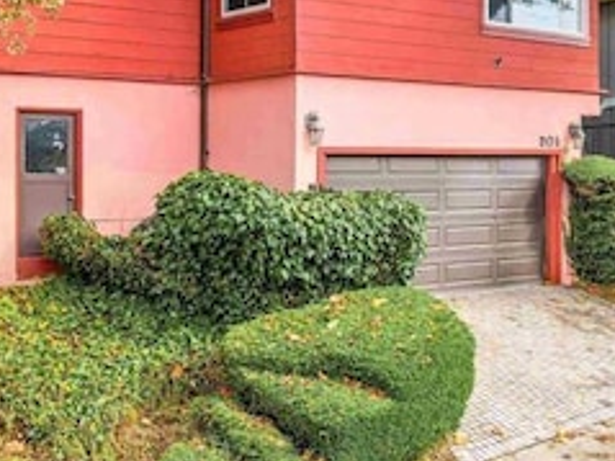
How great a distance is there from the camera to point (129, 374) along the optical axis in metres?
7.52

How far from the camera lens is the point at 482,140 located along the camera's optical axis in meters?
12.1

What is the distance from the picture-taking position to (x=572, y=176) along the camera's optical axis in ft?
41.8

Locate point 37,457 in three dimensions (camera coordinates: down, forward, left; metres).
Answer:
(1.64, 6.59, 1.96)

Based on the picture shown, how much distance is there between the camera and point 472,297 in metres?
11.7

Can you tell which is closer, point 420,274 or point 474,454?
point 474,454

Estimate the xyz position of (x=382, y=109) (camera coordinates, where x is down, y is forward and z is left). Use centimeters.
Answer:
(-159, 1123, -99)

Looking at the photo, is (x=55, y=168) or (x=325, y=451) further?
(x=55, y=168)

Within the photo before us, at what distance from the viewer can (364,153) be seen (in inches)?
442

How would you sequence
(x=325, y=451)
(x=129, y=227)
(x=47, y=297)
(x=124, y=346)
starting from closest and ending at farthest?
(x=325, y=451) → (x=124, y=346) → (x=47, y=297) → (x=129, y=227)

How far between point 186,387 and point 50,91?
4971 millimetres

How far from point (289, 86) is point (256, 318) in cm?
359

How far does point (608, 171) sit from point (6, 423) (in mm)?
9034

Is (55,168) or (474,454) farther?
(55,168)

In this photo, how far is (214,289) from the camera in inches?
338

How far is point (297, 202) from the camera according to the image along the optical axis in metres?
8.60

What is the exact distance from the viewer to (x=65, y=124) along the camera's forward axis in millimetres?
11141

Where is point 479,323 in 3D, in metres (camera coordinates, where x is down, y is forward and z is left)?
(1.11, 10.45, -2.11)

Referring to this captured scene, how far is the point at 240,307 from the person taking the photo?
8.44 m

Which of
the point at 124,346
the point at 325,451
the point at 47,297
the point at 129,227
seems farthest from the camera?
the point at 129,227

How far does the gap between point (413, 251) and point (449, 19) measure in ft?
14.2

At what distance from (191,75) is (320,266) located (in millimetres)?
4602

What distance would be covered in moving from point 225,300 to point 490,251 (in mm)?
5316
